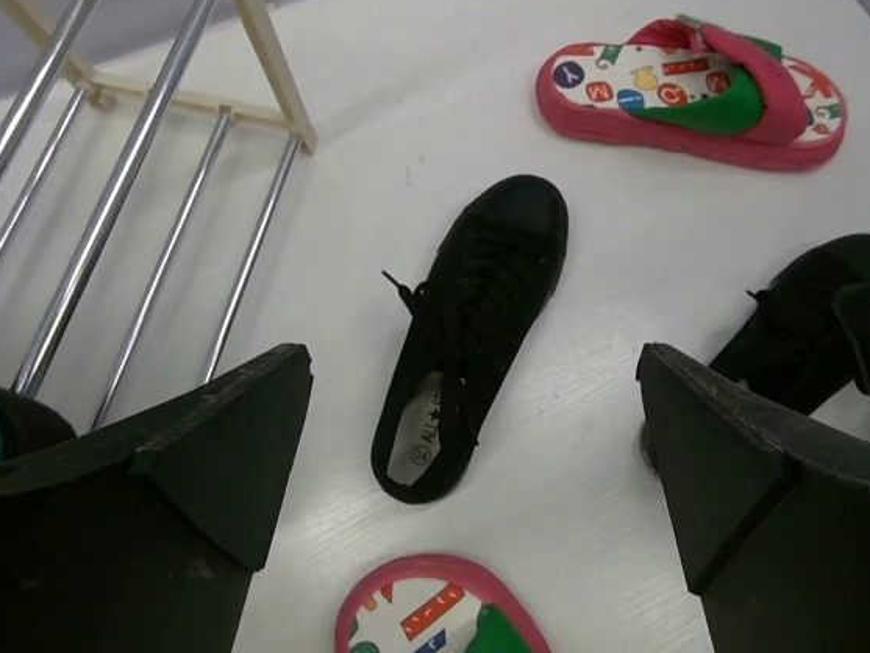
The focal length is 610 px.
Question: If the robot picked up the black shoe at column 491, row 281 and carried it over to the flip-flop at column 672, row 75, would it move up or down in the image? Answer in JSON.
Answer: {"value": "up"}

Question: Which way — right or left — should the gripper move to back off from the flip-flop? Answer in JSON.
Answer: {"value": "left"}

Question: To put the black shoe where the flip-flop is, should it go right or left in the photo? Answer in JSON.
Answer: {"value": "right"}

Question: If the gripper moves 90 centimeters straight forward, do its fingertips undershoot the position level with the flip-flop? Answer in JSON.
Answer: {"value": false}

